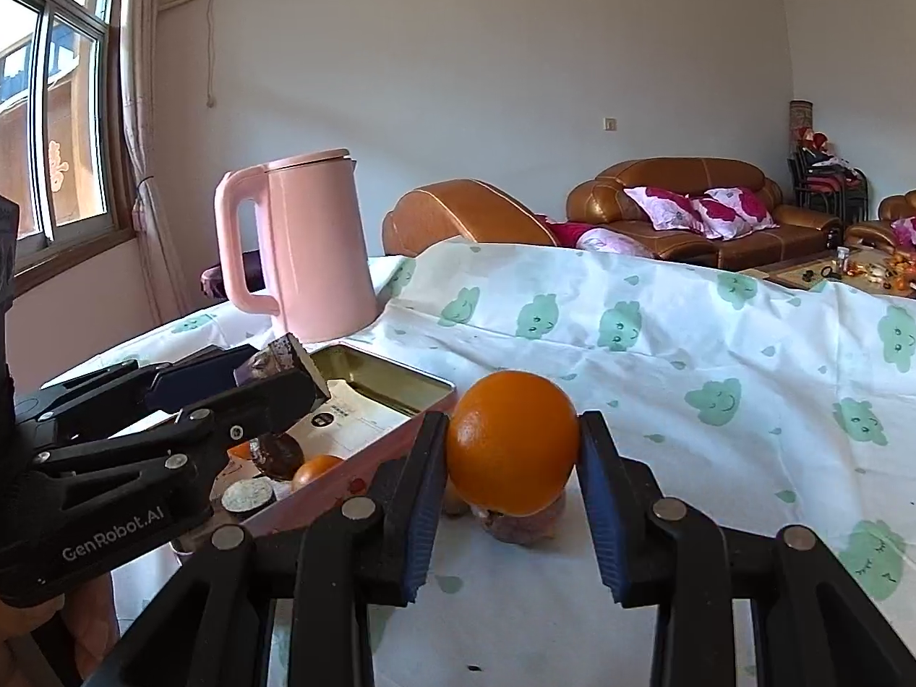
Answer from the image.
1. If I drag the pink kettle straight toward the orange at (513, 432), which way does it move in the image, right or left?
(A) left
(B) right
B
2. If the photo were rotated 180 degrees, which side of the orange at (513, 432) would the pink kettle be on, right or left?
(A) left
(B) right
B
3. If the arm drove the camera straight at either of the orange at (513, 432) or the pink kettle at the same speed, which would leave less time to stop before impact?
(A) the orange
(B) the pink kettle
A
